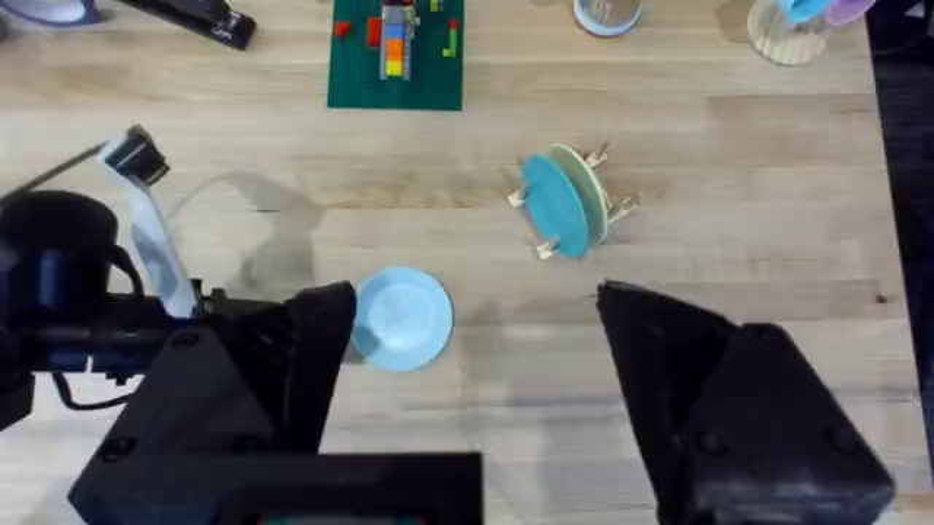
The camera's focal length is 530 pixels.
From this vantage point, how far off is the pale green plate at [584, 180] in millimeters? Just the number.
510
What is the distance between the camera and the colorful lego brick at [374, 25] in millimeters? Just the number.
640
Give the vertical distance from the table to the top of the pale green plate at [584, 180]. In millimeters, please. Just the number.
117
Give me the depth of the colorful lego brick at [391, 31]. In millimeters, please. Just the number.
573
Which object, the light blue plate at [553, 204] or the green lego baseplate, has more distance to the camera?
green lego baseplate
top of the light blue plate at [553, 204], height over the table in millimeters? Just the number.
103
